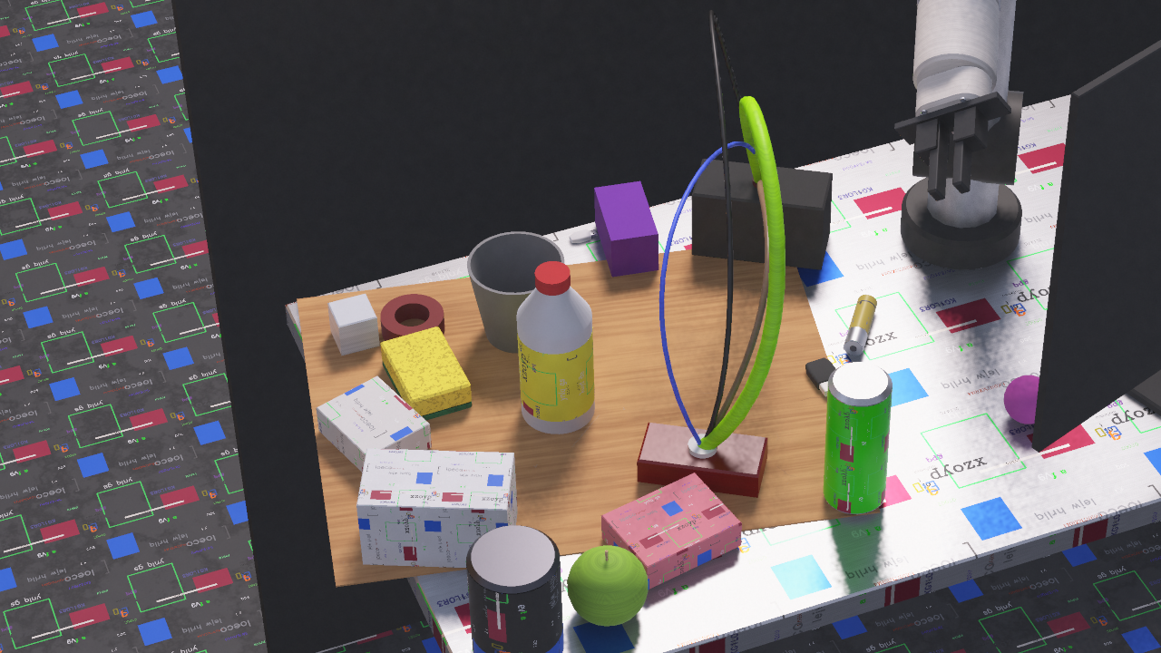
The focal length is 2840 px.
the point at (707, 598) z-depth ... 2.3 metres
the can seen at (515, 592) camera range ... 2.2 metres
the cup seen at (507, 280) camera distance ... 2.6 metres
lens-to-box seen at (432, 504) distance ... 2.3 metres
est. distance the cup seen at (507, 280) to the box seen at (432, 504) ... 0.3 metres
